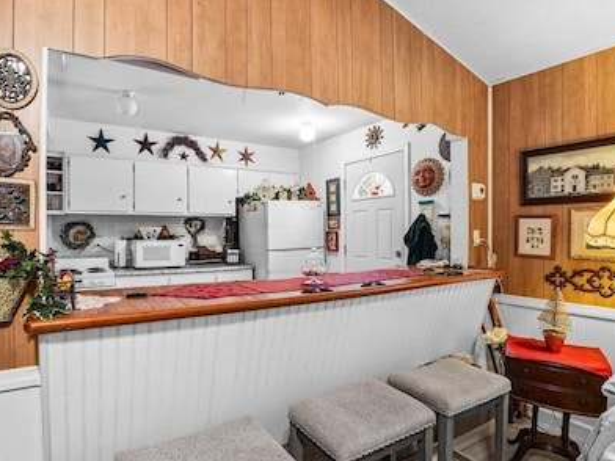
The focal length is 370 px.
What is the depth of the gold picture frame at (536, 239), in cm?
266.4
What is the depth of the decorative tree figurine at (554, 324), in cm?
210.0
